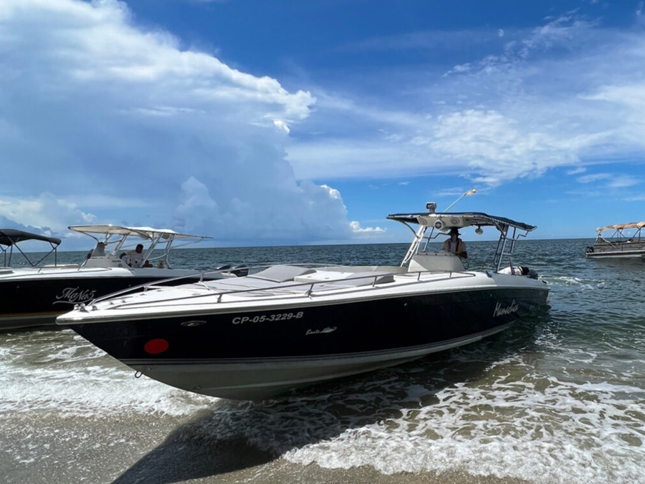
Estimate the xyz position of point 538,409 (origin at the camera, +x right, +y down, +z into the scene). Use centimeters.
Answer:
(301, 234, 597)

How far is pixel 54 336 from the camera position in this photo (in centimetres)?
1121

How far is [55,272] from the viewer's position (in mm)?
12448

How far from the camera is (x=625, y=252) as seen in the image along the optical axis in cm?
3563

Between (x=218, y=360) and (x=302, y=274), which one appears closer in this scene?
(x=218, y=360)

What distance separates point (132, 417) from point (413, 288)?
4635 millimetres

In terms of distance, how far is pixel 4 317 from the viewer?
467 inches

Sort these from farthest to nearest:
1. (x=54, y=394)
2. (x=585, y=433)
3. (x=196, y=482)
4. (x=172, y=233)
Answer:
(x=172, y=233), (x=54, y=394), (x=585, y=433), (x=196, y=482)

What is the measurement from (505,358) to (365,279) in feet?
10.8

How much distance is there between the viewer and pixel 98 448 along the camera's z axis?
5052 mm

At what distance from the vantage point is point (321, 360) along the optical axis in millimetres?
6307

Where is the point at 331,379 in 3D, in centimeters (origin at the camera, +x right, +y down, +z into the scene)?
(14, 221, 686)

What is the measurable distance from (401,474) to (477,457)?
0.93 m

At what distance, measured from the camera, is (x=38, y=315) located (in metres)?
12.1

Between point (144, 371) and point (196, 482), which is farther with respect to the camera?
point (144, 371)

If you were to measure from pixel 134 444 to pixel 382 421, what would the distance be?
123 inches

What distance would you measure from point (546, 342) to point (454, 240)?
3037mm

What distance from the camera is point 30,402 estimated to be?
645 centimetres

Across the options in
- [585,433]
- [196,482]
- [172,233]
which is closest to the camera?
[196,482]

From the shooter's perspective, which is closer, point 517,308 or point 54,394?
point 54,394

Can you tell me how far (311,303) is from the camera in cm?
601

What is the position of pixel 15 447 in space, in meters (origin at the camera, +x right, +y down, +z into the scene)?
(-3.68, 2.46, 5.10)

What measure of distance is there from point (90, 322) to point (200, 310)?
1.25m
